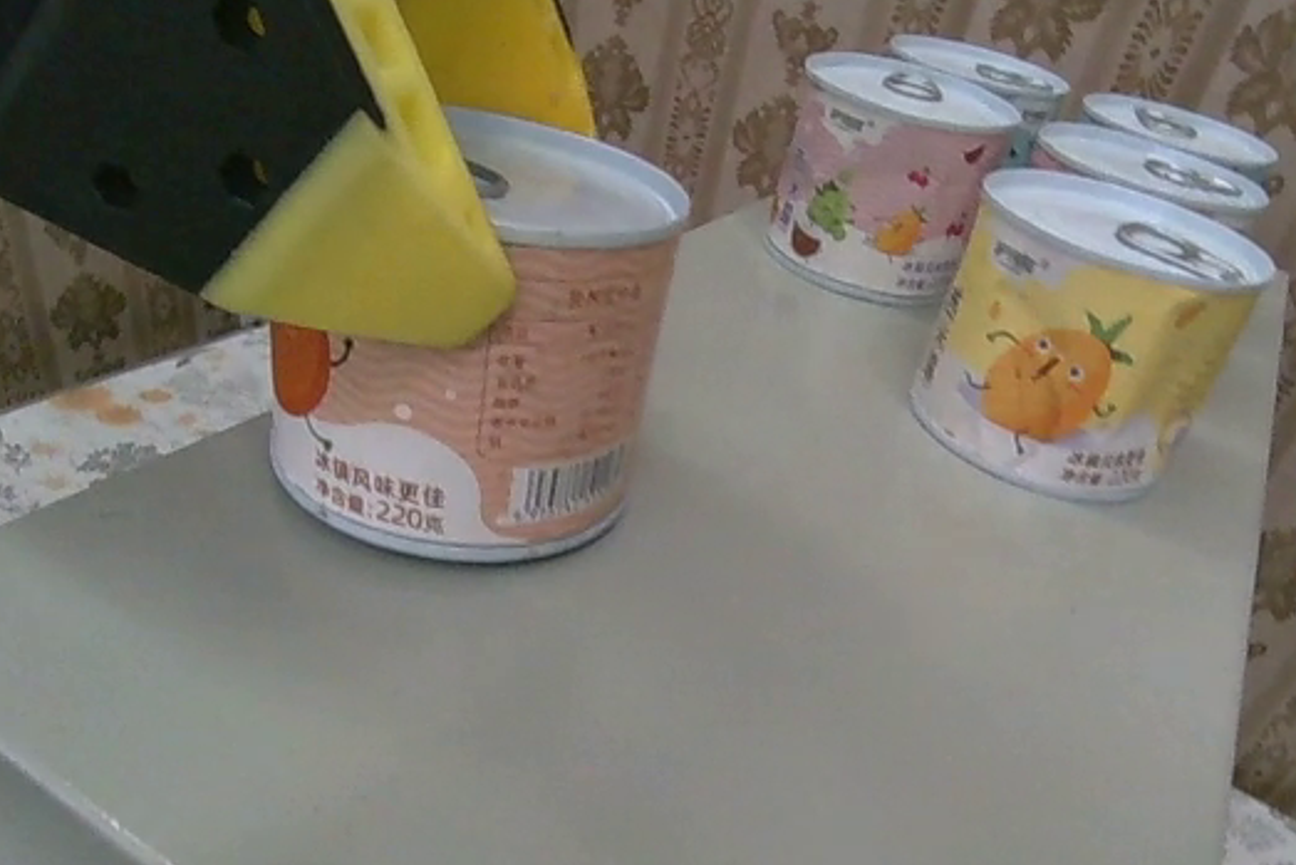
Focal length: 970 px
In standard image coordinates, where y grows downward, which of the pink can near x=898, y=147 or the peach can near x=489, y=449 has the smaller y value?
the pink can
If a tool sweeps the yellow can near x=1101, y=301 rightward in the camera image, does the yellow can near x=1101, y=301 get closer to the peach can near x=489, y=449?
no
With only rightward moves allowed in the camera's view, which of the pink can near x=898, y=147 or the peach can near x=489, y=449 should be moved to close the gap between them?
the peach can
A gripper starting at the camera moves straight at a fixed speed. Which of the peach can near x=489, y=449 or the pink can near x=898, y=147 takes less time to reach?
the peach can
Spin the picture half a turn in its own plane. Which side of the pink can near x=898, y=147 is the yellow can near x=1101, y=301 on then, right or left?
left
